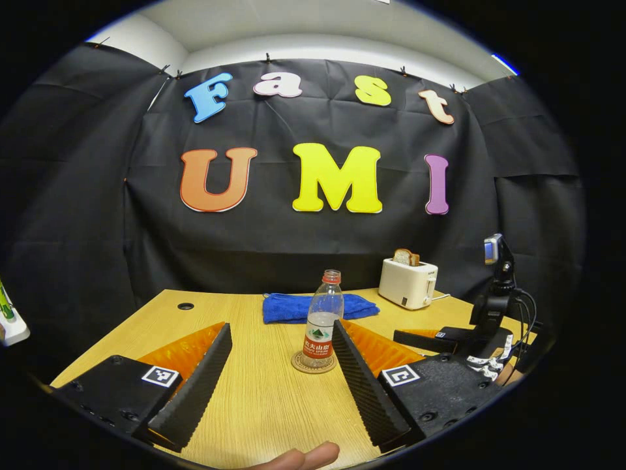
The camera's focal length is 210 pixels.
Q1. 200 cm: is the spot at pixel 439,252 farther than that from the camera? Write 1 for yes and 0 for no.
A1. 0

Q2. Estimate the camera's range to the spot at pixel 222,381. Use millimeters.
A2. 237 mm

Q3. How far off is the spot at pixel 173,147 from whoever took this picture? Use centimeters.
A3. 63.6 cm

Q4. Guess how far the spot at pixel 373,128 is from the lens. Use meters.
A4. 0.776 m

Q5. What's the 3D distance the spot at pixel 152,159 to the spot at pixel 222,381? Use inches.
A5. 34.9 in

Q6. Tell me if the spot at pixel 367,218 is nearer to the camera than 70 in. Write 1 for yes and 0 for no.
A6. 1

